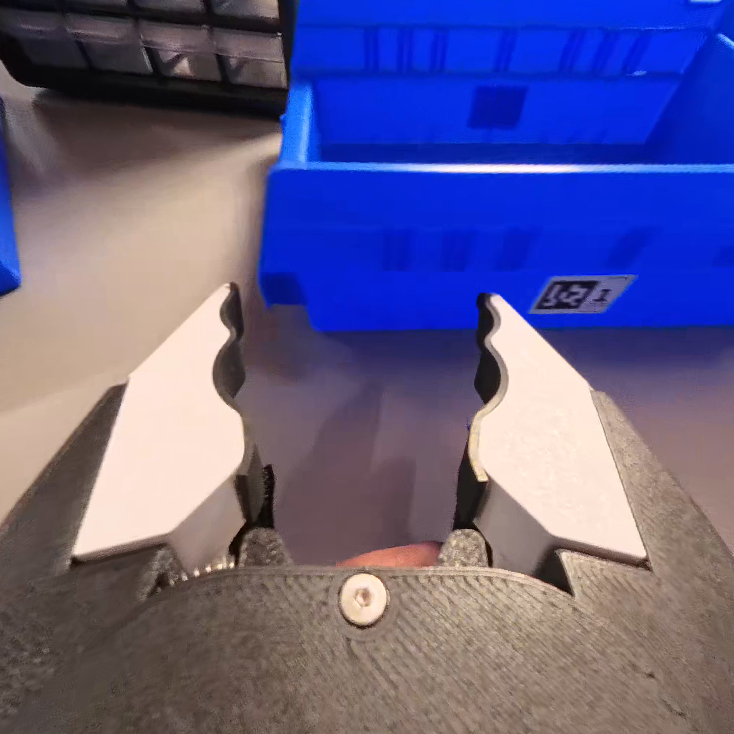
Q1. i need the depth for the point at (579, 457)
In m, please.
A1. 0.08 m.

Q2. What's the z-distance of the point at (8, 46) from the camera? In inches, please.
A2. 12 in.

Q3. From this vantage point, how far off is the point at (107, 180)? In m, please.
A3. 0.27 m.

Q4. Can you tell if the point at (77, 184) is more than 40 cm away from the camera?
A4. No.

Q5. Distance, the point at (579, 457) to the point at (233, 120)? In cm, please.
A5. 36 cm.

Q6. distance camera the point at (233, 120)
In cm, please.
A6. 31 cm.

